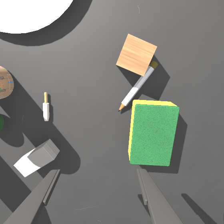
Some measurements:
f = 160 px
How far back from the lens is the cube seen at <136, 55>, in m? Tell me briefly.
Answer:
Estimated at 0.203 m.
how far is the plug seen at <46, 108> from point <118, 10> in real life
(in m) Tell me briefly.
Answer:
Roughly 0.183 m in a straight line.
How far away does the sponge seen at <152, 132> sit from the point where this was shot, in m? Tell me briefly.
Answer:
0.235 m or so.
What's the depth to point <135, 30>, in m? Tell me briefly.
Answer:
Maybe 0.231 m.
please estimate depth for point <152, 38>
(in m) Tell me briefly.
Answer:
Roughly 0.233 m.
Along the viewing direction, how far away is the pencil seen at <138, 85>, in m? Tell me briefly.
Answer:
It's roughly 0.243 m from the lens.
How far is the plug seen at <46, 108> from me, looking through this camera, in m? Tell me briefly.
Answer:
Estimated at 0.257 m.
